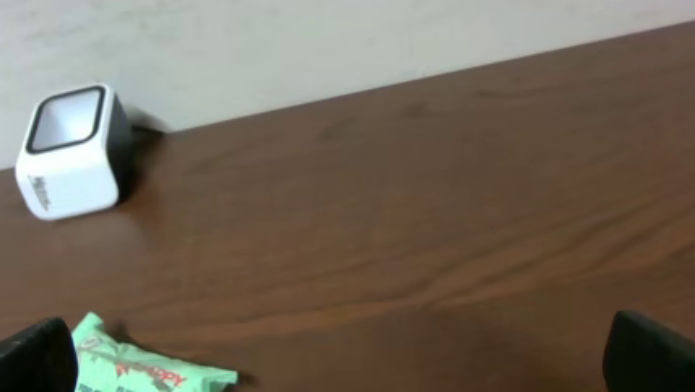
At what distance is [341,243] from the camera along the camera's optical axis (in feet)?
1.289

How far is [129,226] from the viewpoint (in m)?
0.463

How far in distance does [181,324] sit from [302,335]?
0.286ft

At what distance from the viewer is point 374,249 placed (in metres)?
0.380

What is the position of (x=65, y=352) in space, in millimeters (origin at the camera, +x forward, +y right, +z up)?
(91, -49, -27)

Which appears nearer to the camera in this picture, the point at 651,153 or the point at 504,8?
the point at 651,153

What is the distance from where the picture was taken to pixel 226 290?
14.66 inches

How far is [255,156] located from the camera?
527mm

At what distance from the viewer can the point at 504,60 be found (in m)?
0.610

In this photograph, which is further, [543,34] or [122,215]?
[543,34]

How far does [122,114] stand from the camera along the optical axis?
549mm

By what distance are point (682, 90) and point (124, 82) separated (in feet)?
1.859

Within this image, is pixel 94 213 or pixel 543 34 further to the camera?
pixel 543 34

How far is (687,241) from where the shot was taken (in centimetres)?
33.4

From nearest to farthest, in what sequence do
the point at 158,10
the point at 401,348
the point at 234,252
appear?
the point at 401,348 → the point at 234,252 → the point at 158,10

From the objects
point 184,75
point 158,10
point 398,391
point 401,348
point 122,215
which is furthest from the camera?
point 184,75

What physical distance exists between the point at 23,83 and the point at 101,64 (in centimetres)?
9.2

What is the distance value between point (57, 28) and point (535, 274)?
0.522m

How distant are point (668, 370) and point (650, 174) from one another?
0.362 meters

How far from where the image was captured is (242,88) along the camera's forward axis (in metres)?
0.596

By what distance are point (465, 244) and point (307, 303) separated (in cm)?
11.5

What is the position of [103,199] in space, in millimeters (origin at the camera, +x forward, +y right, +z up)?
(481, -227, -3)

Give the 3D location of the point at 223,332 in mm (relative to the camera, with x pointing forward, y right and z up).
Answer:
(339, -80, -87)
